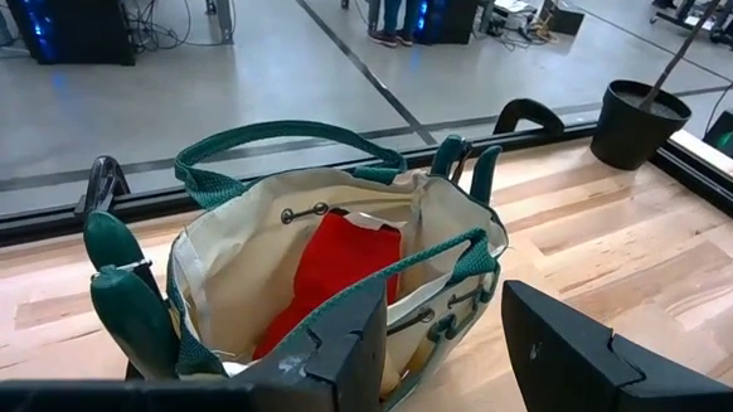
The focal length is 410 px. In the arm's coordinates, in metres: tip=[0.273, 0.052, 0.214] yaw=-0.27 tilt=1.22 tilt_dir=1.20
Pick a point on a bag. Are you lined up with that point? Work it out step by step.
Bag: at (253, 253)
Going straight down, the gripper lands: below the picture
Gap right in the picture ≈ -0.078 m
Gap up in the picture ≈ 0.110 m
Picture right, in the arm's axes = (cos(yaw), sin(yaw)) = (cos(-0.27), sin(-0.27)) = (0.964, -0.267)
Picture up, in the arm's axes = (-sin(yaw), cos(yaw)) = (0.267, 0.964)
Move = gap right * picture right + gap up * picture up = -0.078 * (0.964, -0.267) + 0.110 * (0.267, 0.964) = (-0.046, 0.127) m
Goal = tip + move = (0.273, 0.052) + (-0.046, 0.127) = (0.227, 0.179) m
Length of the move = sqrt((-0.046)^2 + 0.127^2) = 0.135 m
Lined up (within 0.02 m)? 0.135 >= 0.02, so no
